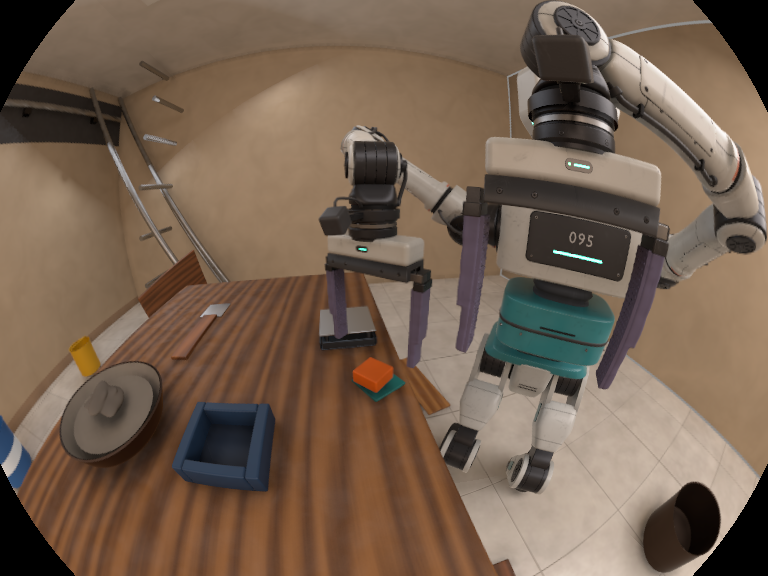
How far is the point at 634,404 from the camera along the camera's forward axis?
1.007 m

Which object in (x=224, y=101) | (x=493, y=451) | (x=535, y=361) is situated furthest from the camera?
(x=224, y=101)

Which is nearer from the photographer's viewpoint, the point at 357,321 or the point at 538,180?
the point at 538,180

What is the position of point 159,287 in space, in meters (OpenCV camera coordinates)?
(-1.738, -0.004, 1.429)

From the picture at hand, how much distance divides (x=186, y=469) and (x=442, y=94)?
354.7 centimetres

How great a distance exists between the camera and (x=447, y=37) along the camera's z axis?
1736 mm

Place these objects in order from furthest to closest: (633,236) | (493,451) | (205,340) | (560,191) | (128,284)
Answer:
(128,284), (493,451), (205,340), (633,236), (560,191)

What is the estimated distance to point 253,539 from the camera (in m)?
0.155

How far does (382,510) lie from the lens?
0.215 meters

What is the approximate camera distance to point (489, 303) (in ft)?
8.546

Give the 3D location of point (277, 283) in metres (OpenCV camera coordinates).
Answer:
(-0.400, -0.017, 0.900)

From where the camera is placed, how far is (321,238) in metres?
2.817

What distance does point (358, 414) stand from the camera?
0.363 meters

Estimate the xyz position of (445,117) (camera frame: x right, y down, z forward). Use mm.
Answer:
(746, -2068, 2544)

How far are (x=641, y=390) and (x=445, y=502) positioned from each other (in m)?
2.127

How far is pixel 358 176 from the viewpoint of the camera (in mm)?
274

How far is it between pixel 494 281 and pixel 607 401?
230.0 centimetres

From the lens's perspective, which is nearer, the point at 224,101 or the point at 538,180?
the point at 538,180

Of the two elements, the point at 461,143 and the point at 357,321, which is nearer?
the point at 357,321

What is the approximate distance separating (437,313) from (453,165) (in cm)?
182.2

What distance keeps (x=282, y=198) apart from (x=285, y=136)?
0.713m

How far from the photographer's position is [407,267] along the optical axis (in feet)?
0.949

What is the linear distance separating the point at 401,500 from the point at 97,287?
12.188 ft
